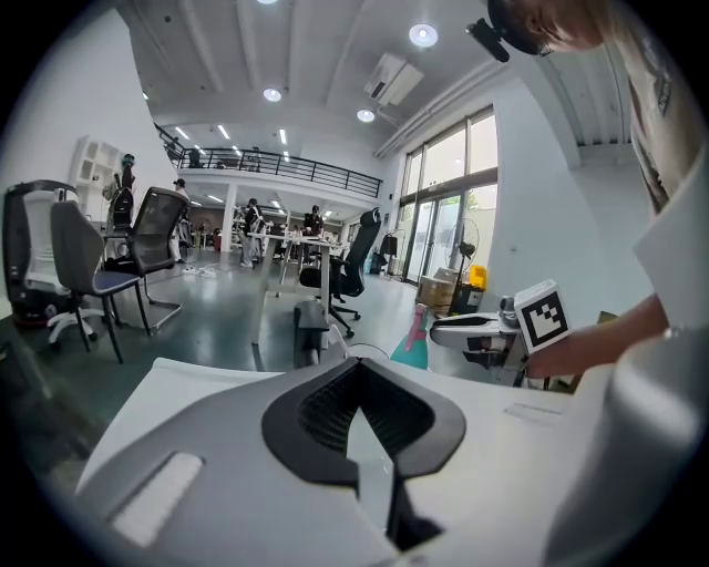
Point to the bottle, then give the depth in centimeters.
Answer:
[412,343], 24.4 centimeters

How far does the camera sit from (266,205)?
20.822ft

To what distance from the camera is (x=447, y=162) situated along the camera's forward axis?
3.22 meters

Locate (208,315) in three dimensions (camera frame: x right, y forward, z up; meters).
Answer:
(-1.293, 1.160, -0.304)

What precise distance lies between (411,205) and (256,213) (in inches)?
156.78

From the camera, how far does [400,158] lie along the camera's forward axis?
4.59 m

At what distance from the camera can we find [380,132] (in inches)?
189.48

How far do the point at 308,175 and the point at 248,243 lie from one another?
3.28m

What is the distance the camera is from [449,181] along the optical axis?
3.12 meters

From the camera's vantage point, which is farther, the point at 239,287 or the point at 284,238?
the point at 239,287

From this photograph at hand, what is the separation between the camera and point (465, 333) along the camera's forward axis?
20.4 cm

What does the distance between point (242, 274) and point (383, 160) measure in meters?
6.04

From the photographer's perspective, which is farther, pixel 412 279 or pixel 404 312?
pixel 412 279

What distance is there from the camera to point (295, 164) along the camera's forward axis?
4.67 meters

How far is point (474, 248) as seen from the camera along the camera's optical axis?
1921 millimetres

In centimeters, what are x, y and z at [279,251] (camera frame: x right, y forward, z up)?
(-223.8, 454.6, 82.6)

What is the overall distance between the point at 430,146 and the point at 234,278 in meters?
5.63
